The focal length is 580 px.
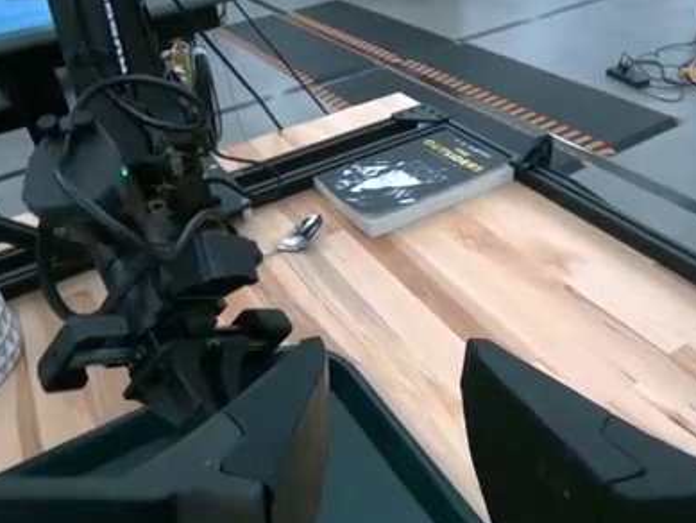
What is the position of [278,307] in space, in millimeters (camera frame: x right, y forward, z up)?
(-71, 593, -47)

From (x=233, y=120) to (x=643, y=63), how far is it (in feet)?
7.91

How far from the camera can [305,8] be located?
16.508ft

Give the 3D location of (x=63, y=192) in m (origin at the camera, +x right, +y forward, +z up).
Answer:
(-0.175, 0.354, 0.042)

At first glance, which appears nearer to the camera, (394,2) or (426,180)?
(426,180)

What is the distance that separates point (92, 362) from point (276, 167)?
0.49m

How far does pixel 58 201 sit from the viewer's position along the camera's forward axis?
353 millimetres

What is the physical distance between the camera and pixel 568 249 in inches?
24.44

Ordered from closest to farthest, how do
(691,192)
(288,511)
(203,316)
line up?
(288,511) → (203,316) → (691,192)

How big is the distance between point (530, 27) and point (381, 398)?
13.761ft

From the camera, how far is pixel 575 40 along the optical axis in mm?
3818

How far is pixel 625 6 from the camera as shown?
4.27 meters

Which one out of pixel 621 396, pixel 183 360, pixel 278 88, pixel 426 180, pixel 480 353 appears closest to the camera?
pixel 480 353

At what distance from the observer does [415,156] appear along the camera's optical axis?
782mm

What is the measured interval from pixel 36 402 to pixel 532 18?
177.08 inches

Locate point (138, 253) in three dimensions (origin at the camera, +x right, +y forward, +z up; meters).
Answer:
(-0.141, 0.389, 0.005)

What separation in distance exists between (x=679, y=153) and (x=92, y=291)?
2.72m

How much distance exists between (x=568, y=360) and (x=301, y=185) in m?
0.41

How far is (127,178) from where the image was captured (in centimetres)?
37.6

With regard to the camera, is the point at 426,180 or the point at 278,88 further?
the point at 278,88

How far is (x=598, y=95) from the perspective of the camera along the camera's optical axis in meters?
3.14

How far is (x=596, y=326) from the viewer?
53.1 cm

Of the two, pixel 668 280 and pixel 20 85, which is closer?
pixel 668 280
